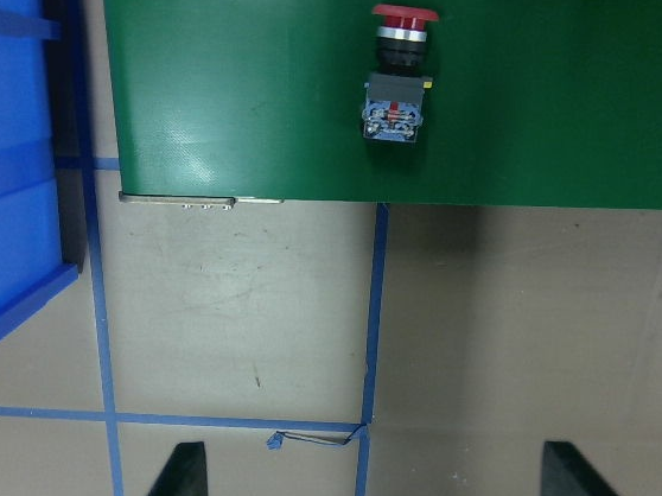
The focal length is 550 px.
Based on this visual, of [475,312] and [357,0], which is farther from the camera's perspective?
[475,312]

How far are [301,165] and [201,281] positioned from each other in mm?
163

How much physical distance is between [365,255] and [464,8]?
206mm

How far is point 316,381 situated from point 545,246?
23.4 cm

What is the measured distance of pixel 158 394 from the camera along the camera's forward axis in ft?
1.67

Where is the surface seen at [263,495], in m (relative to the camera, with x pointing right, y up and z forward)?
(-0.066, -0.245, 0.543)

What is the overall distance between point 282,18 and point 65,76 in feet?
0.63

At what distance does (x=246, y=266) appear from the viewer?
0.47m

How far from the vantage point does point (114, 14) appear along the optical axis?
1.134ft

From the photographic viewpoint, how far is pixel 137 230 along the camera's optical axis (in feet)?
1.52

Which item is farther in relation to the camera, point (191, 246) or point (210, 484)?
point (210, 484)

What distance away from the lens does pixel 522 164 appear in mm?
369

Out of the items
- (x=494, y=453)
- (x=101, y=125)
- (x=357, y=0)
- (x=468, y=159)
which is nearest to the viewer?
(x=357, y=0)

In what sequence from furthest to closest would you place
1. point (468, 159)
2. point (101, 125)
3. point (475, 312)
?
1. point (475, 312)
2. point (101, 125)
3. point (468, 159)

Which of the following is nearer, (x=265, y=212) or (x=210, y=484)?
(x=265, y=212)

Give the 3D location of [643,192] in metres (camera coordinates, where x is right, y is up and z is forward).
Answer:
(0.214, 0.038, 0.373)

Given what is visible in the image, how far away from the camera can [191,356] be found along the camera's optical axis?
49.7cm

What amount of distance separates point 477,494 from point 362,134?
383mm

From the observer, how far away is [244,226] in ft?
1.51

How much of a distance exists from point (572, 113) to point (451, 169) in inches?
3.37

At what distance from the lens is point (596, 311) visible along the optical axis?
476 mm

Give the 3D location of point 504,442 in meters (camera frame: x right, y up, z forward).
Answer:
(0.165, -0.185, 0.519)

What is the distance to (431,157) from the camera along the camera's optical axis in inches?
14.52
